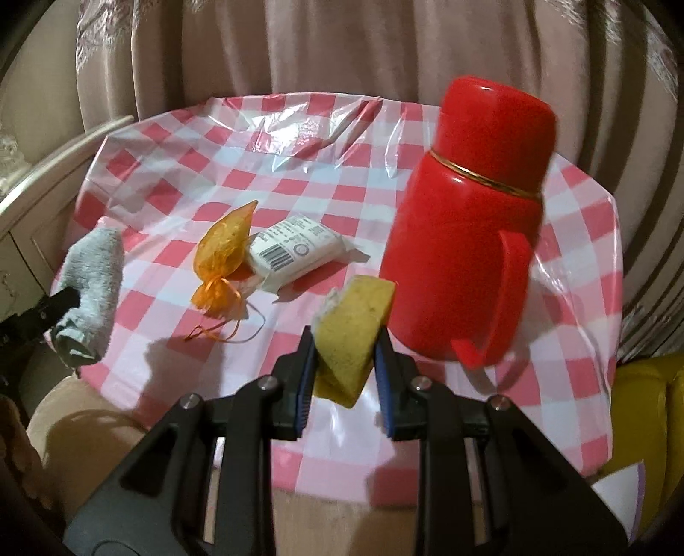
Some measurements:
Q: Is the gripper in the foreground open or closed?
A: The gripper is partly open, with its jaws closed around an object.
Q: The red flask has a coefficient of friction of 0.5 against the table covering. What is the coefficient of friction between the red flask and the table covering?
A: It is 0.5.
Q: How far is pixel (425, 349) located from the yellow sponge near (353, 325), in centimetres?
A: 14.0
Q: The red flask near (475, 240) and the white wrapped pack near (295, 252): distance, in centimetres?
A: 18.1
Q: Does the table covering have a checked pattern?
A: Yes, it does.
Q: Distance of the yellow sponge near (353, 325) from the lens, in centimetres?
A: 11.2
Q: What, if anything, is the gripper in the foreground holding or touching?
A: A yellow sponge.
